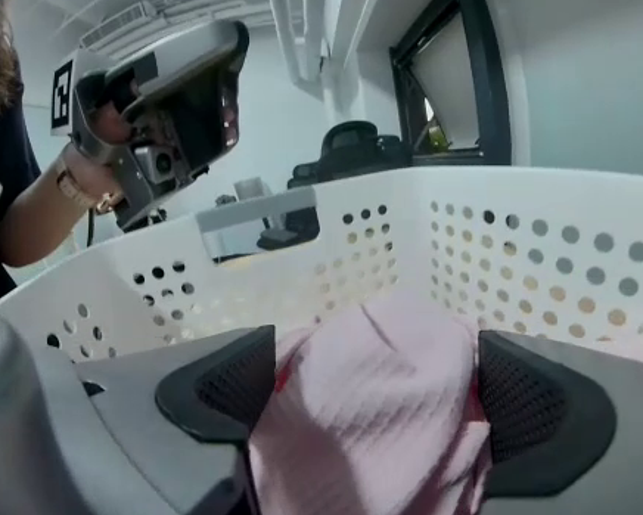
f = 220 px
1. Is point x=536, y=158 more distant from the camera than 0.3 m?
Yes
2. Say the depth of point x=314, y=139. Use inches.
93.1 in
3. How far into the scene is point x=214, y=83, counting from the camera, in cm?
13.6 cm
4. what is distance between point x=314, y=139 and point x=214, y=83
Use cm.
254.2 cm
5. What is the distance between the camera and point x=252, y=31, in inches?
71.7 in
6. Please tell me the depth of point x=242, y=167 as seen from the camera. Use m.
2.485 m
